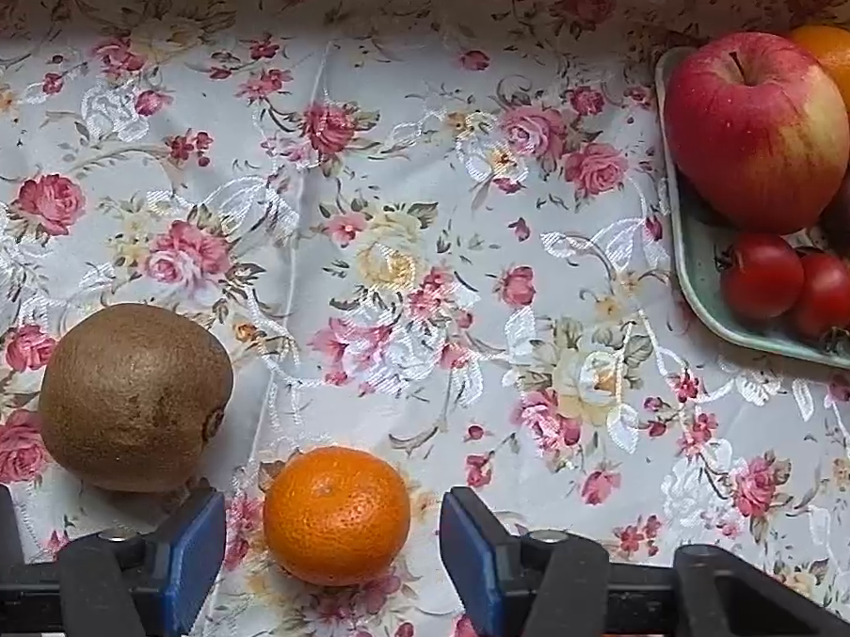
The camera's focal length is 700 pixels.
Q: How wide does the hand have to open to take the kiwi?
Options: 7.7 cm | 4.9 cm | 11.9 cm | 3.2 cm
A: 4.9 cm
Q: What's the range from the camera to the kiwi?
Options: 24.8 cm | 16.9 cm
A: 16.9 cm
